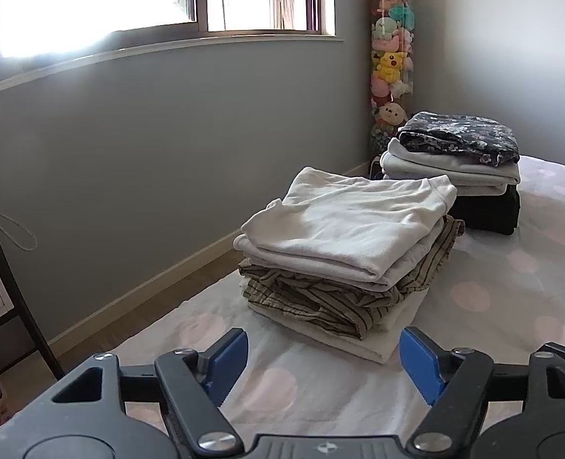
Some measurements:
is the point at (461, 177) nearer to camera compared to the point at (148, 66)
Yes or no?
Yes
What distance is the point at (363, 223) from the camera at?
About 45.7 cm
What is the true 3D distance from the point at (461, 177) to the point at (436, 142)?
About 8.0 cm
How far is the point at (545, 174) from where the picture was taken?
About 98.2 cm
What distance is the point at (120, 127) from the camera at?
About 110.3 cm
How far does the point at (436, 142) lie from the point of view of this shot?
About 61.9 cm
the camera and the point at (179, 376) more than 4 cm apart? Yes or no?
Yes
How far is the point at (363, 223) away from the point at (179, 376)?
About 39.6 cm
